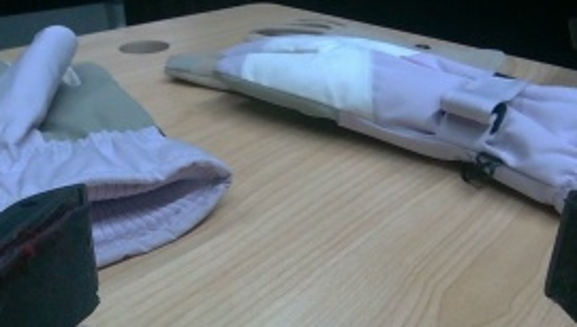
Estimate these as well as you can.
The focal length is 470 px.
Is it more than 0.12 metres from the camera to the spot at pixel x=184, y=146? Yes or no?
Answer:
Yes
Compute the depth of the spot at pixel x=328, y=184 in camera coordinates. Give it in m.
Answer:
0.251 metres
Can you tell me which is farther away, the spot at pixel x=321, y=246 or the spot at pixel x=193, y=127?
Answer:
The spot at pixel x=193, y=127
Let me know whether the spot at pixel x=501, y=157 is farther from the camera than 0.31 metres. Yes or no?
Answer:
No
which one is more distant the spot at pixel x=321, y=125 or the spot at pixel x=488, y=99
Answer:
The spot at pixel x=321, y=125
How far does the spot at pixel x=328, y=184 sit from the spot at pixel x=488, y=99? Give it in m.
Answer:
0.094 metres
